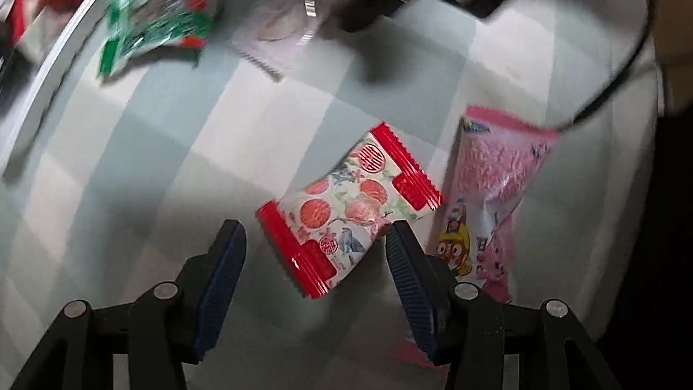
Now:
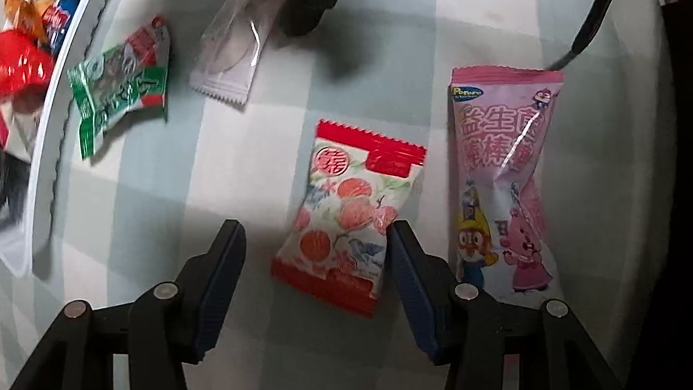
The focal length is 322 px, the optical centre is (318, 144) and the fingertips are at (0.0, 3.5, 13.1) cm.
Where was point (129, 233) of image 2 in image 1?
[120, 161]
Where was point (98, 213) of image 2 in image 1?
[94, 133]
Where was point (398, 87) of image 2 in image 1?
[417, 105]
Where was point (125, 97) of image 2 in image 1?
[163, 32]
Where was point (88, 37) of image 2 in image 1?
out of view
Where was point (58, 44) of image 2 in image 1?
out of view
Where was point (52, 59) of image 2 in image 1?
out of view
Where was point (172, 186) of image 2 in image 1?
[181, 129]
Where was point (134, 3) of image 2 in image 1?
out of view
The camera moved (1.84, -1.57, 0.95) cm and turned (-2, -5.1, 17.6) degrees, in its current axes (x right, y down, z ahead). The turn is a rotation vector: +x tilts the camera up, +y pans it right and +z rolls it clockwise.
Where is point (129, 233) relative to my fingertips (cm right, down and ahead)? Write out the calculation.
In image 1: (120, 161)
Lens distortion: too large to triangulate
Estimated depth ~ 15.2 cm
Right of the camera ~ -10.5 cm
Down from the camera ~ 5.0 cm
Offset = (right, down, depth) - fingertips = (-10.5, 5.0, 15.2) - (0.0, 3.5, 13.1) = (-10.5, 1.5, 2.1) cm
Between the fingers? no
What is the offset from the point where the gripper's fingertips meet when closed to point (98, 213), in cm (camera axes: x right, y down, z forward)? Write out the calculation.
In image 1: (94, 133)
Lens distortion: too large to triangulate
Estimated depth ~ 16.1 cm
Right of the camera ~ -13.5 cm
Down from the camera ~ 4.3 cm
Offset = (right, down, depth) - fingertips = (-13.5, 4.3, 16.1) - (0.0, 3.5, 13.1) = (-13.5, 0.8, 3.0) cm
Between the fingers? no
